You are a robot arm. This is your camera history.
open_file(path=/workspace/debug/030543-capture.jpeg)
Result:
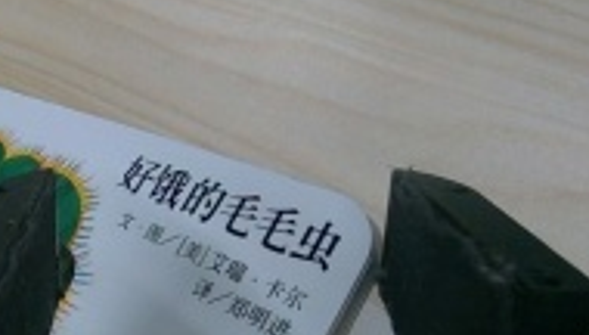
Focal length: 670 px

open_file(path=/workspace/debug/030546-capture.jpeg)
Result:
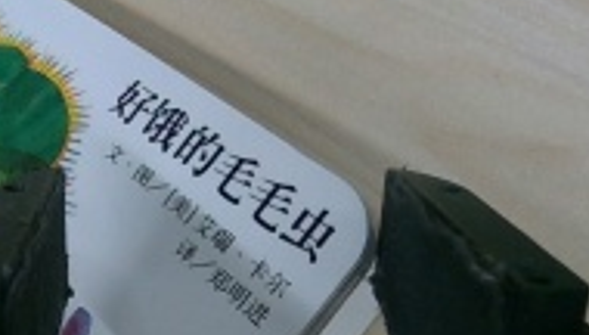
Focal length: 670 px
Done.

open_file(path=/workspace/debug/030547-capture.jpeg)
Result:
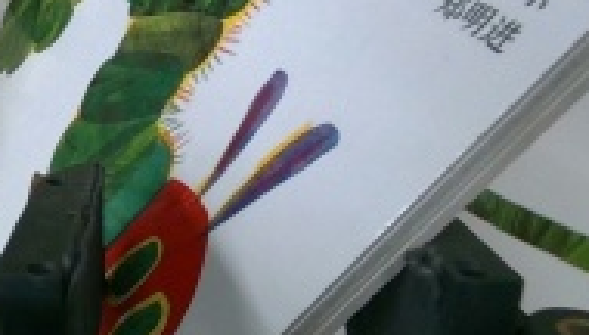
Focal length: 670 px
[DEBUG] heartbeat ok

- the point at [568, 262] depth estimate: 7.0in
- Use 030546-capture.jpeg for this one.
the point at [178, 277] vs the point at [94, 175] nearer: the point at [178, 277]
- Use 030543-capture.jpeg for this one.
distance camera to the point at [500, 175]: 8.0in
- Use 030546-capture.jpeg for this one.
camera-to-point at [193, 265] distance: 4.9in
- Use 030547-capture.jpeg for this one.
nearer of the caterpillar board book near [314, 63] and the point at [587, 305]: the caterpillar board book near [314, 63]
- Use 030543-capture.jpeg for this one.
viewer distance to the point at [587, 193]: 7.8in
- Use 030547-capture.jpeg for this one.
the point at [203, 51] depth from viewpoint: 4.6in
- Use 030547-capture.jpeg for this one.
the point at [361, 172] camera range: 3.3in
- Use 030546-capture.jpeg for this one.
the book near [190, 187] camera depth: 5.3in
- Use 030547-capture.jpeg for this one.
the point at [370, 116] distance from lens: 3.3in
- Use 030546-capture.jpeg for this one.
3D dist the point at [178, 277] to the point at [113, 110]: 2.0in
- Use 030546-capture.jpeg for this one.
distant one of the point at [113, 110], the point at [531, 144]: the point at [531, 144]
